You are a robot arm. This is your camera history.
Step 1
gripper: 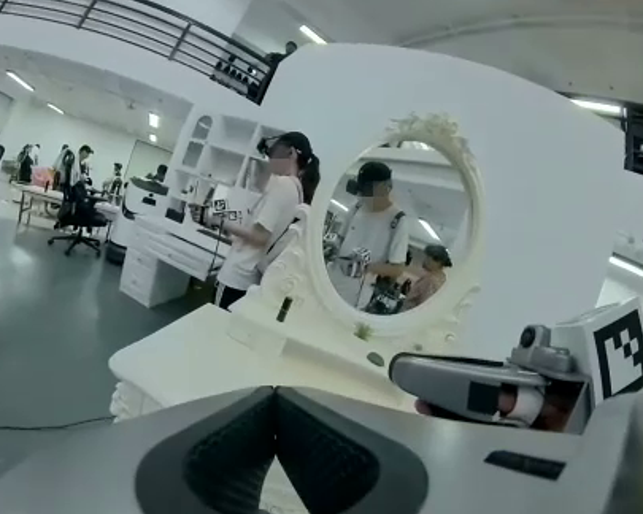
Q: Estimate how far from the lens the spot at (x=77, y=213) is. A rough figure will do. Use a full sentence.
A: Looking through the camera, the spot at (x=77, y=213) is about 1.8 metres away.
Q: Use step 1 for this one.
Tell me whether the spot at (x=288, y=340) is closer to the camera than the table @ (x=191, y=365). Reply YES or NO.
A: NO
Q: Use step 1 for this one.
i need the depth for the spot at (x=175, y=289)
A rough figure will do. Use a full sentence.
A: The estimated depth of the spot at (x=175, y=289) from the camera is 2.1 metres.
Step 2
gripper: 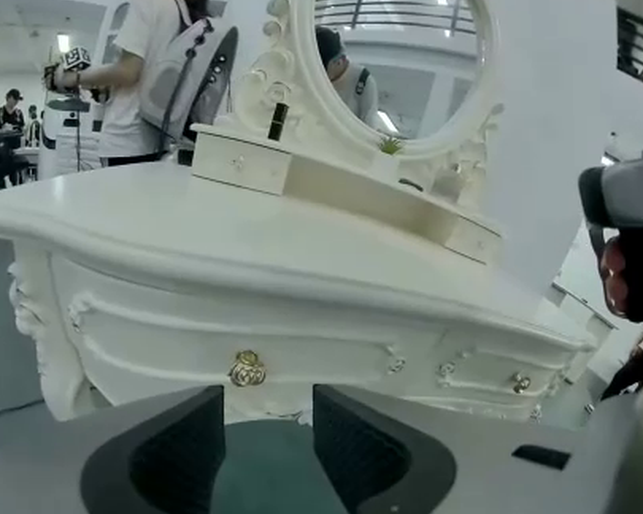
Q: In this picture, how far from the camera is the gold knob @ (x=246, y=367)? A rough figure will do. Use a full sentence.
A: Seen from the camera, the gold knob @ (x=246, y=367) lies at a depth of 0.2 metres.
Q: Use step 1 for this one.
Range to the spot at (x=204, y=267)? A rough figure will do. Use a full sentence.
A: The distance between the lens and the spot at (x=204, y=267) is 1.4 metres.
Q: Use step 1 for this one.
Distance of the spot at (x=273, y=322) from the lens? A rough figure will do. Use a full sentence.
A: The spot at (x=273, y=322) lies at roughly 0.6 metres from the camera.
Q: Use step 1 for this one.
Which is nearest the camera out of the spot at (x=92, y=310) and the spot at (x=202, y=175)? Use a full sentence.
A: Comparing the spot at (x=92, y=310) with the spot at (x=202, y=175), the nearer to the camera is the spot at (x=92, y=310).
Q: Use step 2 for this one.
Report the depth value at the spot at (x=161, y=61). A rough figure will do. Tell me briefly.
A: The camera depth at the spot at (x=161, y=61) is 0.5 metres.
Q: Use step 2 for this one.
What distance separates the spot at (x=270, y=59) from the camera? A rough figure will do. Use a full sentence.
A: The distance between the camera and the spot at (x=270, y=59) comes out to 0.4 metres.
